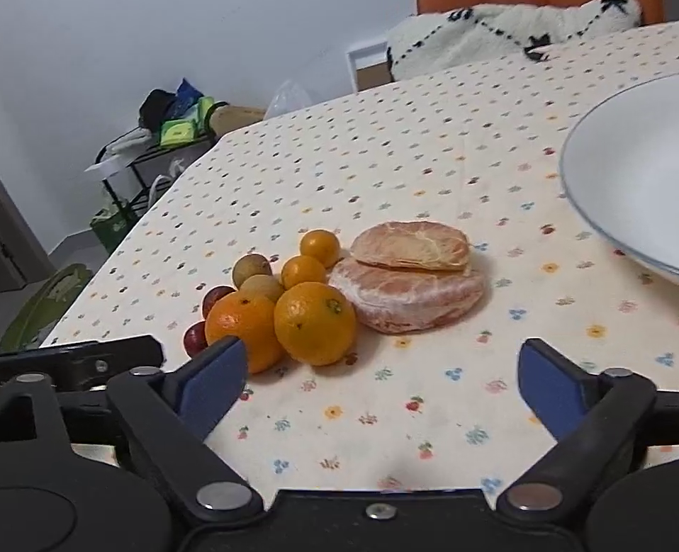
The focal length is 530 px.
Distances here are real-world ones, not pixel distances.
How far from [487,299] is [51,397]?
0.207 metres

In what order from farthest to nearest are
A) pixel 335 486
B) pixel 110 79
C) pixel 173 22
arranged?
pixel 110 79 > pixel 173 22 > pixel 335 486

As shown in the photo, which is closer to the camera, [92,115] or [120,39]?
[120,39]

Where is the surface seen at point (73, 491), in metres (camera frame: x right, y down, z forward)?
(-0.034, 0.028, 0.057)

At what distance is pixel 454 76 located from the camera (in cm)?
51.8

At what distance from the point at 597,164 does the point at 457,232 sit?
0.085m

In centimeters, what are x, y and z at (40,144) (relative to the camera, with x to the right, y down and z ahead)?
(-152.5, -61.7, 230.8)

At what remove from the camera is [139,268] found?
0.425 meters

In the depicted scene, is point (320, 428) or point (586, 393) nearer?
point (586, 393)

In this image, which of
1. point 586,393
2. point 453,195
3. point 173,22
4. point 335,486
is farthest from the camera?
point 173,22

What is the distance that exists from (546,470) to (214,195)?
46.5cm

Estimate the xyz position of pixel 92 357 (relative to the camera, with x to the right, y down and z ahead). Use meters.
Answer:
(-0.098, 0.034, 0.193)

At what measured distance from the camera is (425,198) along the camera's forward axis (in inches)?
13.51

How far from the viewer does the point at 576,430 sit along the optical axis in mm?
74

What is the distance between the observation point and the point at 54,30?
188.8 centimetres

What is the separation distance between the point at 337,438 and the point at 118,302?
249mm

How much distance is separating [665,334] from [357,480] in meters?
0.137

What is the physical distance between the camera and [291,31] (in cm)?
173.3

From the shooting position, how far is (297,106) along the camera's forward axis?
166.6 cm

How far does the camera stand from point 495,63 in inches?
20.10

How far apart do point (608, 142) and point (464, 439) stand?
184mm

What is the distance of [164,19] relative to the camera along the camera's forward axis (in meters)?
1.788

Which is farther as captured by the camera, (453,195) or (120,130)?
(120,130)
